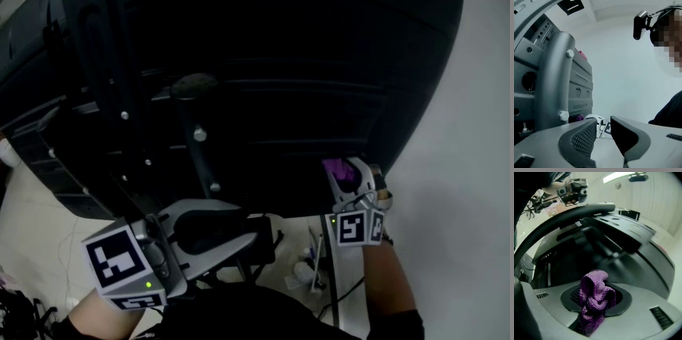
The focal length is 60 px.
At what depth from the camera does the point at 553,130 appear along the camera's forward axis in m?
0.06

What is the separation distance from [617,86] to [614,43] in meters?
0.69

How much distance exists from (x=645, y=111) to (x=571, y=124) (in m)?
0.85

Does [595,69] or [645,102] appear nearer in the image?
[645,102]

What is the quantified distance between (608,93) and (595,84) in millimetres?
214

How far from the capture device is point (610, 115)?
2.415ft

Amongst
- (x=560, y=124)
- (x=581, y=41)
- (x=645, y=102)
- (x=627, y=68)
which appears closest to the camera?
(x=560, y=124)

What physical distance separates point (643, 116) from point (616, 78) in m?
0.58

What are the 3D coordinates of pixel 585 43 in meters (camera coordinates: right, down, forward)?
(-0.230, -0.724, 1.063)

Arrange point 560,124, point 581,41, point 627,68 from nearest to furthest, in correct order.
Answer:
point 560,124 → point 627,68 → point 581,41

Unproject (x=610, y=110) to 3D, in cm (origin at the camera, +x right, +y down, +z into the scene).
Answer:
(14.5, 32.2, 74.8)

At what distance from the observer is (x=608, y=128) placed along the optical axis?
261 mm

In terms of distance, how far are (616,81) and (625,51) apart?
46.5cm

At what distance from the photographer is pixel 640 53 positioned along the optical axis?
0.76m

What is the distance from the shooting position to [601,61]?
911 mm

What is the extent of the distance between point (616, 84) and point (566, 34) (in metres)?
0.76

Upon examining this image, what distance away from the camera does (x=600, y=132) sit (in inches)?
10.58

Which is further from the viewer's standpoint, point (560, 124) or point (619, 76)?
point (619, 76)

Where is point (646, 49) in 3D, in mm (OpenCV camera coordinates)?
(693, -512, 739)

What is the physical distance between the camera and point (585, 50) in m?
1.03

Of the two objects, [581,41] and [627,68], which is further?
[581,41]

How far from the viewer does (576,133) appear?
0.207ft

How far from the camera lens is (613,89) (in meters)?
0.79
